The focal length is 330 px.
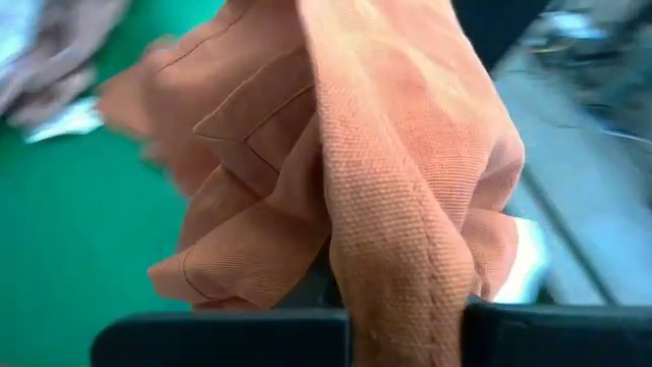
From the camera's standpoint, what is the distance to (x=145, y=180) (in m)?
0.297

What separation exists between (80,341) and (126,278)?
0.047 m

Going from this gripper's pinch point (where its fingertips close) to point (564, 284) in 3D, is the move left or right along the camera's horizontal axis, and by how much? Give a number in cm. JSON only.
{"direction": "right", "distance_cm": 100.7}

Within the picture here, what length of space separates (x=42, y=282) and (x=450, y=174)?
288 millimetres

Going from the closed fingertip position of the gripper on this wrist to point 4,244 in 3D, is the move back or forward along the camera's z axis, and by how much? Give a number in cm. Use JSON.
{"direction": "forward", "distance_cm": 13.1}

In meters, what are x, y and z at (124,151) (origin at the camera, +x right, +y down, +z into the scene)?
(-0.191, -0.032, 0.307)

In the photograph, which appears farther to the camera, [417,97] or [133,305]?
[133,305]

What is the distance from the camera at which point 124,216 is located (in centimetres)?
27.6

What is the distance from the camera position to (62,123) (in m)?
0.301

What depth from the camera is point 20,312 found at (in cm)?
22.1

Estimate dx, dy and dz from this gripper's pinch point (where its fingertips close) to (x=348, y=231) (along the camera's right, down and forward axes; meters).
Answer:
(-0.006, -0.009, -0.040)

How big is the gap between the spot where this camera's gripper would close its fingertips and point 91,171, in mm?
286

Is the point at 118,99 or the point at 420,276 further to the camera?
the point at 118,99

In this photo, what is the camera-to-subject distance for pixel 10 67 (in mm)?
287

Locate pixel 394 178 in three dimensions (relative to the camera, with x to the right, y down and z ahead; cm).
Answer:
(1.4, -0.1, 7.0)

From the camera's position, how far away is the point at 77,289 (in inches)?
9.37

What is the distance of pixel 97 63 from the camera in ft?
1.139

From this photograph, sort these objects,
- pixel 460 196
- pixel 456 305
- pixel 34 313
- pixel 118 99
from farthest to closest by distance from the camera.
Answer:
pixel 118 99 > pixel 34 313 > pixel 460 196 > pixel 456 305

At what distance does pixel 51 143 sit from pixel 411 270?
354mm

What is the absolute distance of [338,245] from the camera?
2.76 inches

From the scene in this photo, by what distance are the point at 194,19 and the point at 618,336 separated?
1.622 ft

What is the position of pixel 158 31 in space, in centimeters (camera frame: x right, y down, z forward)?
(-20.6, -18.6, 39.6)

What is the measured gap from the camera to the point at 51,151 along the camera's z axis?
0.946ft

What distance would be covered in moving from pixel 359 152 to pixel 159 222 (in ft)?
0.853

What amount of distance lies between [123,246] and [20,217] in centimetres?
7.8

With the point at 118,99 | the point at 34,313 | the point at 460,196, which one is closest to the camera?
the point at 460,196

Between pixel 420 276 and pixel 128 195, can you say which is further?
pixel 128 195
